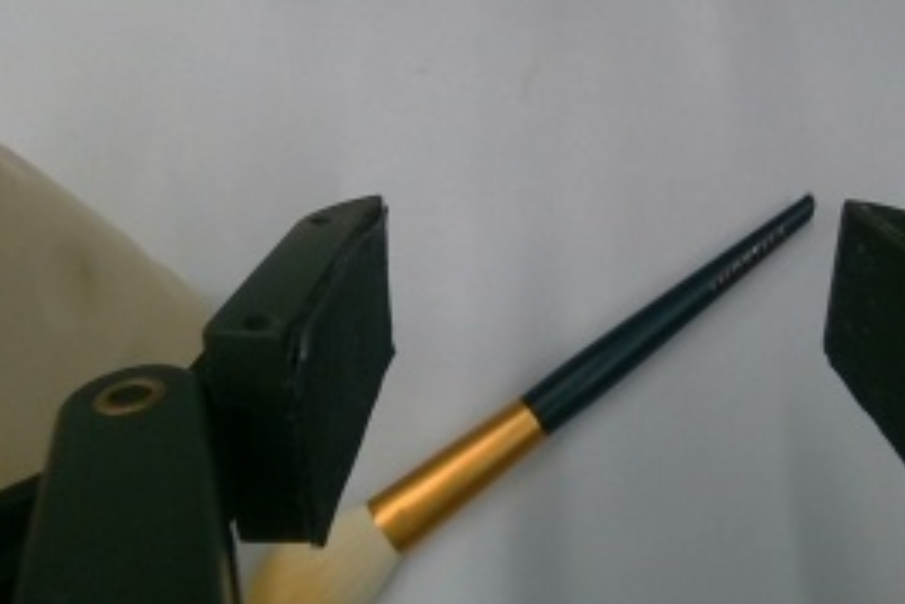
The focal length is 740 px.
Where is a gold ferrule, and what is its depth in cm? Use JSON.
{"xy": [430, 494], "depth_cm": 18.0}
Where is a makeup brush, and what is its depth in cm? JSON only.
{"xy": [315, 585], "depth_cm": 16.8}
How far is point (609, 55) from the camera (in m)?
0.237
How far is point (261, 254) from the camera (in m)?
0.211
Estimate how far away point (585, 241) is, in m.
0.215
